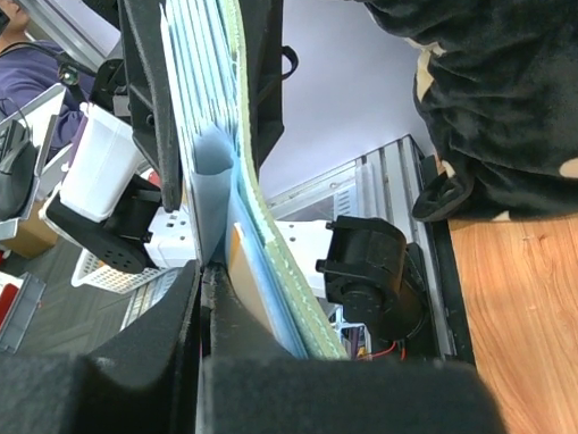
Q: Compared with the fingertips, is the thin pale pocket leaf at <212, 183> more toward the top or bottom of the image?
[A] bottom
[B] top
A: [B]
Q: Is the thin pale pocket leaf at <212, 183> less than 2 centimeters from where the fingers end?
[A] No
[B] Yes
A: [A]
